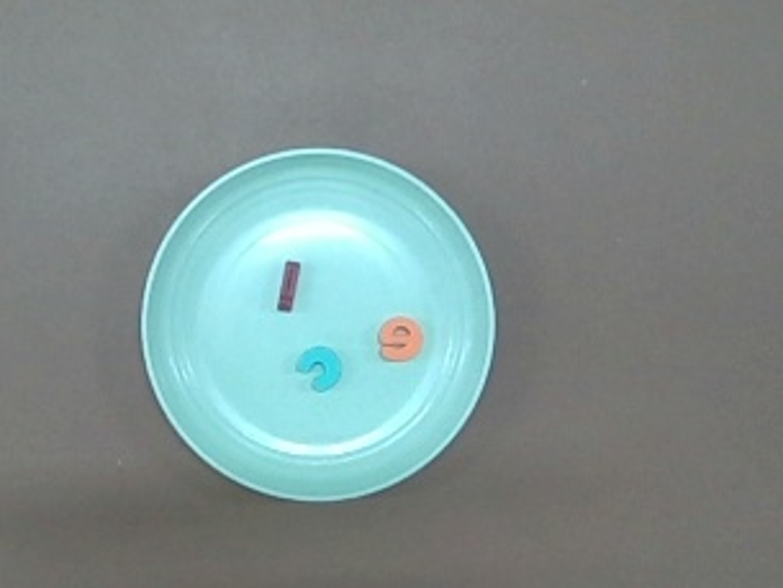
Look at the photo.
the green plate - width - 19.8cm
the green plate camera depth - 57.8cm
